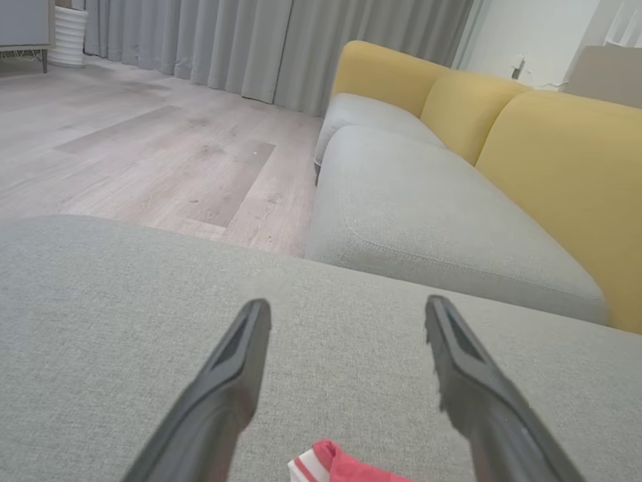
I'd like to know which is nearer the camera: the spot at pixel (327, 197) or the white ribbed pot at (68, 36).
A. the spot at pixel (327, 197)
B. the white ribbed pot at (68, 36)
A.
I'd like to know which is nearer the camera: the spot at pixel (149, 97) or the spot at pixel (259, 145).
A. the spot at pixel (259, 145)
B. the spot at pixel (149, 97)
A.
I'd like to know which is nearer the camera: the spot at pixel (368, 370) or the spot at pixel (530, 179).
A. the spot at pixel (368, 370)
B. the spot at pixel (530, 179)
A.
